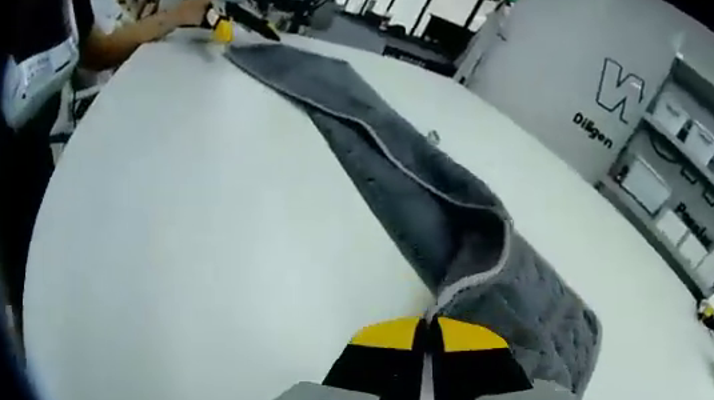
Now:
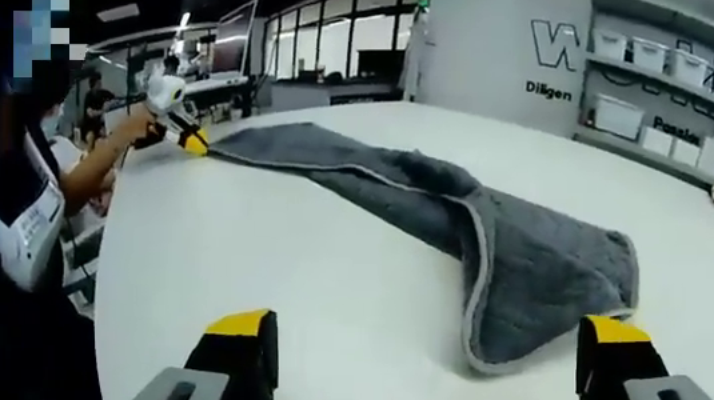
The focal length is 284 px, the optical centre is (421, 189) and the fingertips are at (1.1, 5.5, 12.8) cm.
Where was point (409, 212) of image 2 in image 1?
[390, 196]
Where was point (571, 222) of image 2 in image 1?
[556, 280]
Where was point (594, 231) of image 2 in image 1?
[573, 301]
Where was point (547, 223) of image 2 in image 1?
[532, 270]
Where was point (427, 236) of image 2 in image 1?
[395, 230]
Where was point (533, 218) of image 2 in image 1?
[520, 258]
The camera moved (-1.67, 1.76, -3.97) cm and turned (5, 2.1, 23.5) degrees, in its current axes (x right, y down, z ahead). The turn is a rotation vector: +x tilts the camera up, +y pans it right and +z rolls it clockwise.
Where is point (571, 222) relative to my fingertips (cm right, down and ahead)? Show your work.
Same point in image 1: (556, 280)
Lens distortion: significant, but it mostly cancels in the depth
Without the rotation = (556, 280) rotated by (-5, -2.1, -23.5) degrees = (577, 245)
Parallax in y = 245 - 222 = 23 px
Pixels from centre = 245 - 189 = 56 px
Depth = (focal length * move down - pixels from centre * move ahead) / parallax = (284 * 1.76 - 56 * (-3.97)) / 23 = (499.84 - (-222.32)) / 23 = 722.16 / 23 = 31.4 cm
Right of the camera: about 18.7 cm
Down from the camera: about 4.0 cm
Offset = (right, down, depth) - fingertips = (18.7, 4.0, 31.4) - (1.1, 5.5, 12.8) = (17.6, -1.5, 18.6) cm
Between the fingers? no
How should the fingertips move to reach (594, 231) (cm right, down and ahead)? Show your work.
Same point in image 1: (573, 301)
Lens distortion: significant, but it mostly cancels in the depth
Without the rotation = (573, 301) rotated by (-5, -2.1, -23.5) degrees = (601, 258)
Parallax in y = 258 - 231 = 27 px
Pixels from centre = 258 - 189 = 69 px
Depth = (focal length * move down - pixels from centre * move ahead) / parallax = (284 * 1.76 - 69 * (-3.97)) / 27 = (499.84 - (-273.93)) / 27 = 773.77 / 27 = 28.7 cm
Right of the camera: about 20.5 cm
Down from the camera: about 4.9 cm
Offset = (right, down, depth) - fingertips = (20.5, 4.9, 28.7) - (1.1, 5.5, 12.8) = (19.4, -0.6, 15.9) cm
Between the fingers? no
